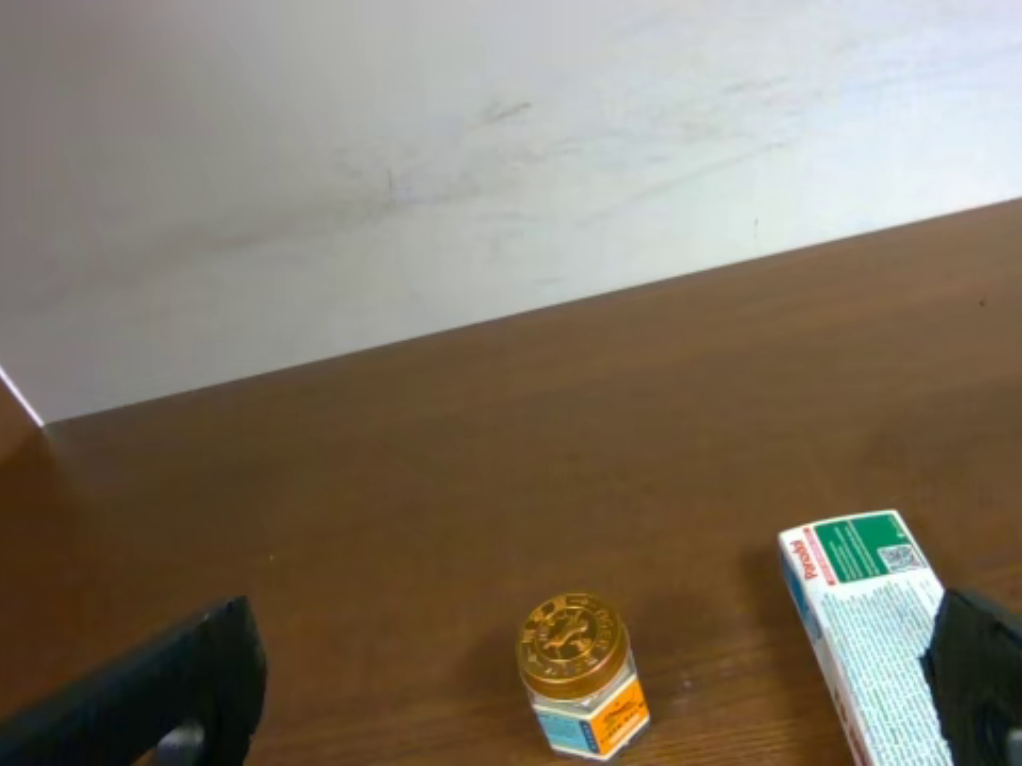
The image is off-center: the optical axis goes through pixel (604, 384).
Express the location of the gold lid relative to the camera as a 3D vector in mm, with the axes being x right, y down, z forward.
=> (-10, 88, 241)
